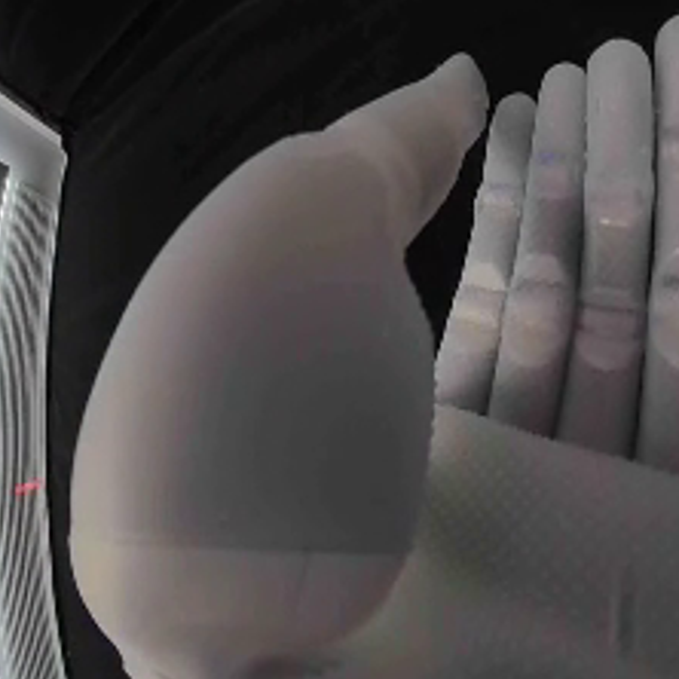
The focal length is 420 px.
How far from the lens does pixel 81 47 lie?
1118 mm

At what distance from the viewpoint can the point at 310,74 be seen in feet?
2.658

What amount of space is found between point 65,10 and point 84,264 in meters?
0.649

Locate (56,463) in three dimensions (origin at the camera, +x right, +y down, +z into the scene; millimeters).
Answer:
(-864, 341, 1143)

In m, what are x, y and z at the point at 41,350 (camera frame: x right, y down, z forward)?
(-0.982, 0.078, 1.214)

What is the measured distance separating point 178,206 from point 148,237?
125 millimetres

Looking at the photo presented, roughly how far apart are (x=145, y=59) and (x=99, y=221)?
439 millimetres

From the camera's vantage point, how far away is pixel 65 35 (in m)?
1.062

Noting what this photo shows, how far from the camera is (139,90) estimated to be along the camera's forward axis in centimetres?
115.6

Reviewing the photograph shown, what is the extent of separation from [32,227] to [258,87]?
975 millimetres

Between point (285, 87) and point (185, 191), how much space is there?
0.330 meters

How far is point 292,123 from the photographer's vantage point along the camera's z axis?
81.6 cm

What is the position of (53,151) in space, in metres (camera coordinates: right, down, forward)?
(-1.100, -0.495, 1.312)

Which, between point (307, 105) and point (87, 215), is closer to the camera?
point (307, 105)

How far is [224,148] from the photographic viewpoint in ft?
2.990

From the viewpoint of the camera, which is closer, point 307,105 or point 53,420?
point 307,105

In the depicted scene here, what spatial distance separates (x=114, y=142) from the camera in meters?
1.183

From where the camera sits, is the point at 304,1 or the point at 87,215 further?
the point at 87,215

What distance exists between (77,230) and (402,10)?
1146mm

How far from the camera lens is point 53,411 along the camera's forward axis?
117.6 cm

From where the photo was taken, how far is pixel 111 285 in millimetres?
1078
